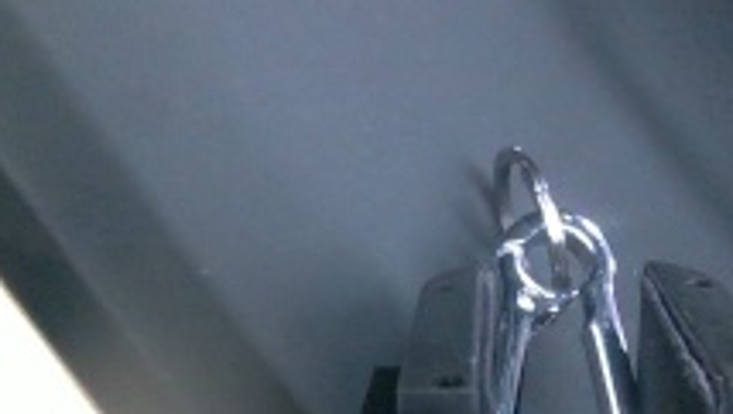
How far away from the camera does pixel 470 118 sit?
0.481ft

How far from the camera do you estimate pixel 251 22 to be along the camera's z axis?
0.148 m

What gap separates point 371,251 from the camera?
143 millimetres

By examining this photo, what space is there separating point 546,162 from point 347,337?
0.052 metres

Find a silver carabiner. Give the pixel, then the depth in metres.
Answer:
(560,402), 0.132 metres

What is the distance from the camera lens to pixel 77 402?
5.51 inches

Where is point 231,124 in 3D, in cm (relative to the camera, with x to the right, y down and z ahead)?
(-2.4, -1.5, 14.6)

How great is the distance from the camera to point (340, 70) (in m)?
0.147

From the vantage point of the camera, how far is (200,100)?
0.479 ft

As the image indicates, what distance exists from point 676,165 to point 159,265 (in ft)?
0.335

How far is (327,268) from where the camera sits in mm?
143

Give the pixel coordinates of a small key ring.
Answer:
(529, 227)

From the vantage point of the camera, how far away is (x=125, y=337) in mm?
141

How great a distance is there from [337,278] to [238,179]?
0.026 meters

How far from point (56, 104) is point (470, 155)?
7.5 centimetres

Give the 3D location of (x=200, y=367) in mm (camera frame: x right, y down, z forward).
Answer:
(-30, 30, 141)
